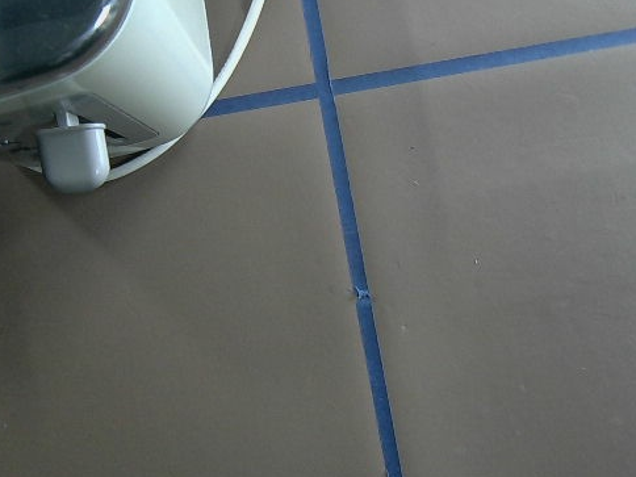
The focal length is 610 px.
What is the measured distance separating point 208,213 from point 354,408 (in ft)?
0.508

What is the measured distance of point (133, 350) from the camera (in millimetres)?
390

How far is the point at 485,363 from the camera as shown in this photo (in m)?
0.389

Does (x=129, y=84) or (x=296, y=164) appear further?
(x=296, y=164)

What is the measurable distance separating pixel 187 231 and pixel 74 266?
0.241ft

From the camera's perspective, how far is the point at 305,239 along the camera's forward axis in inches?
15.34

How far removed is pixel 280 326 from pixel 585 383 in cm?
20.1

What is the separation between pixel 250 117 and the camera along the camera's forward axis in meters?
0.390

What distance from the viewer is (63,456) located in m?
0.390

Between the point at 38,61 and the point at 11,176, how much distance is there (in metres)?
0.207

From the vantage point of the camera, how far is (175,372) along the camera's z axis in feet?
1.280

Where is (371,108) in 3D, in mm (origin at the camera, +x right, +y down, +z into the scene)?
(34, -83, 389)

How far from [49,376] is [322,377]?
17.1 centimetres

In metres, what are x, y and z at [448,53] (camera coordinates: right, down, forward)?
(0.084, -0.119, 0.389)

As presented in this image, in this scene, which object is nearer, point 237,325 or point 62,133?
point 62,133

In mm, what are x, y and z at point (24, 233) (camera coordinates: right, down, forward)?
(-183, -3, 391)

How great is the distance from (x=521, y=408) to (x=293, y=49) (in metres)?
0.272

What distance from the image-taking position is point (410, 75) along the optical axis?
0.390 m

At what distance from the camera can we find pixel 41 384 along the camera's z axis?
391mm

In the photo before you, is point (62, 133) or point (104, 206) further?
point (104, 206)

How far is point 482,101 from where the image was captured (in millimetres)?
389
